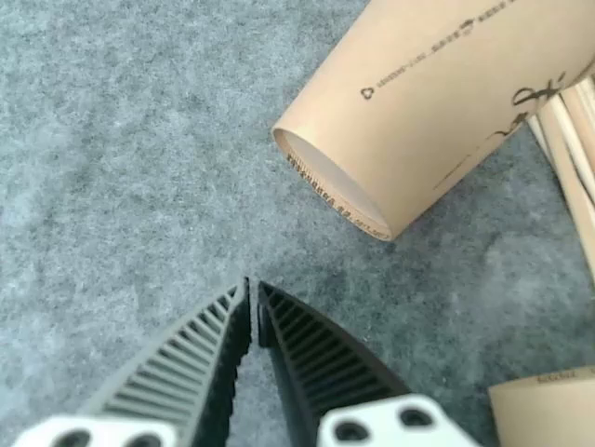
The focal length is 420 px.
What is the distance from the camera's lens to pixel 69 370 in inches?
5.89

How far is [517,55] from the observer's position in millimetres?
110

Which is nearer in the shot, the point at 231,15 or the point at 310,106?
the point at 310,106

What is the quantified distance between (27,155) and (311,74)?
11.6cm

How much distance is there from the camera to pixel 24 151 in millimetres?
164

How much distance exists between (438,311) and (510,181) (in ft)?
0.183

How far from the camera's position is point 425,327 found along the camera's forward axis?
5.95 inches

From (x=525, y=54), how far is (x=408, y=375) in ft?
0.351

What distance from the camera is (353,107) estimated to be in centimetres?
11.3

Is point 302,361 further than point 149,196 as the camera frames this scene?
No

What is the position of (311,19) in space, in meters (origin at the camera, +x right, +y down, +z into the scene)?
(0.010, -0.084, 0.178)

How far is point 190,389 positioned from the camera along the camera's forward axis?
8.4 cm

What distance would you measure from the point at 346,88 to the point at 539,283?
4.02 inches

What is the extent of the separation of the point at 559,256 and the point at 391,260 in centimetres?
6.0

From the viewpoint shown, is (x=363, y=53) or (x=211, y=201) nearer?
(x=363, y=53)

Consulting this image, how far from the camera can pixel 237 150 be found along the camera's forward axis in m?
0.164

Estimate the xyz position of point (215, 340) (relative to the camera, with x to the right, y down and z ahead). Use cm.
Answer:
(-1.7, 2.8, 9.8)

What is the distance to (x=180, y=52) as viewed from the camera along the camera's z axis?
17.2 cm

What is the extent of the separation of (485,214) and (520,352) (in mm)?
50

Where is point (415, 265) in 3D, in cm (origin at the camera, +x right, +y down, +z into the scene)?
(4.6, 1.7, 15.4)

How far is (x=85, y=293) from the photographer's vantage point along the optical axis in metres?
0.155
